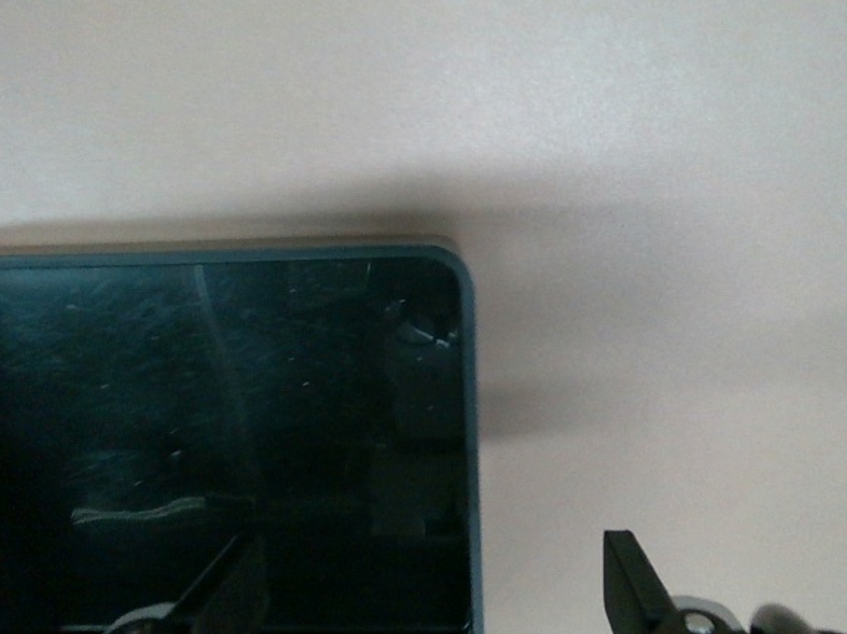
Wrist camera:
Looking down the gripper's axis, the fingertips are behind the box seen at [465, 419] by 11 centimetres.
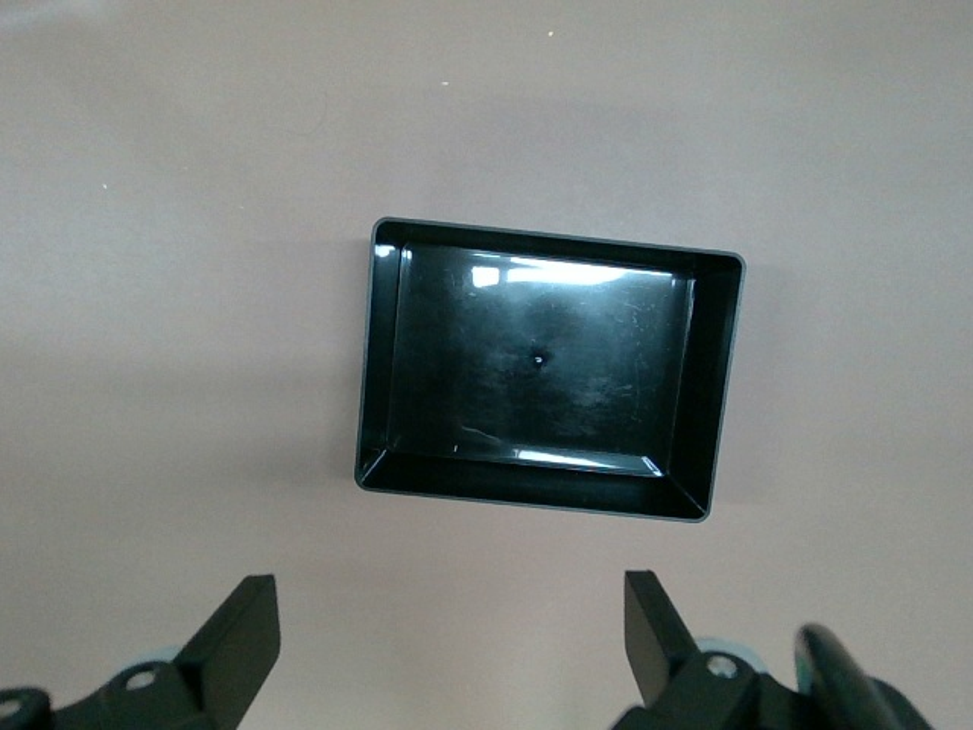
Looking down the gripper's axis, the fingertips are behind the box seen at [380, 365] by 42 centimetres.
